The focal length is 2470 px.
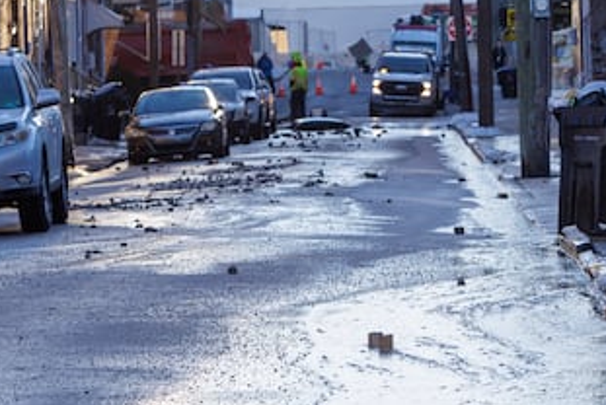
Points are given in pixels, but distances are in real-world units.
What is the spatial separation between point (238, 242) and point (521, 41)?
13024 millimetres

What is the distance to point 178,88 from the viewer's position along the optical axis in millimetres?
46337

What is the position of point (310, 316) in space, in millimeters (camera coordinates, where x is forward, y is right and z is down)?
(14893, 47, 687)

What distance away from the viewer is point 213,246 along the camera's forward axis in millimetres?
21034

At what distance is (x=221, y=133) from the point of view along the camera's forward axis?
44636mm

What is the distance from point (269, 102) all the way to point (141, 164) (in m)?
14.2

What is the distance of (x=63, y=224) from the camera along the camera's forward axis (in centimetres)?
2505

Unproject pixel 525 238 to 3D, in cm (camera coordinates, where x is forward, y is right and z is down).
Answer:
(2191, 198, 32)

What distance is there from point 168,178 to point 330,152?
28.1ft

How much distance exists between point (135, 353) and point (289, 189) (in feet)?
59.9

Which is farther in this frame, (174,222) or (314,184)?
(314,184)

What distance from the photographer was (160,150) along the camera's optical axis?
44.6m

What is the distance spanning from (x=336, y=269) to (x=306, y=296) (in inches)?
84.7

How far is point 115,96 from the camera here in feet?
196

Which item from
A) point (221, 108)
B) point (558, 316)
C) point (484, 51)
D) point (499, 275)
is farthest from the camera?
point (484, 51)

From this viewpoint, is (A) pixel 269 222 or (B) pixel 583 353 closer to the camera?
(B) pixel 583 353

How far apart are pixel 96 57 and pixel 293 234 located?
56162mm

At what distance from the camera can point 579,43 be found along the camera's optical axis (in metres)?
65.6

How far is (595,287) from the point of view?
1679cm

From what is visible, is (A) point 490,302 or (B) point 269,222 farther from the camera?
(B) point 269,222

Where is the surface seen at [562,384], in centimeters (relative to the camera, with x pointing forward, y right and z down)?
(1152, 121, 85)

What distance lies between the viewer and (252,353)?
12.9 m

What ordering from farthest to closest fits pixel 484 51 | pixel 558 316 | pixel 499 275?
1. pixel 484 51
2. pixel 499 275
3. pixel 558 316
